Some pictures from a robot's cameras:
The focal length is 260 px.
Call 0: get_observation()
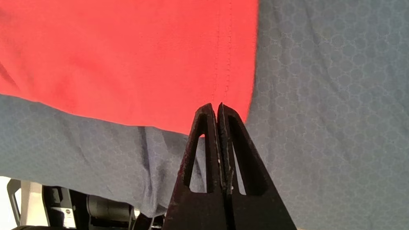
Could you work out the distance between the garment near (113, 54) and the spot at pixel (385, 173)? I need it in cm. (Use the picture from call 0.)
19.8 centimeters
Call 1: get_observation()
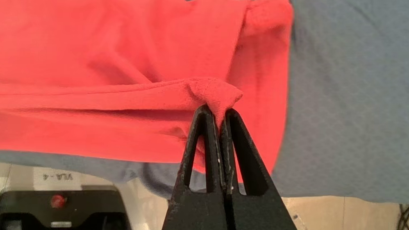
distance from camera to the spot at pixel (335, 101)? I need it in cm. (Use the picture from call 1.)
20.6 centimeters
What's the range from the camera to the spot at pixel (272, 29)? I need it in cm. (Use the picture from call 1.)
19.8 centimeters
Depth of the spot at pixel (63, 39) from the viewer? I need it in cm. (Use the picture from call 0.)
16.2 centimeters
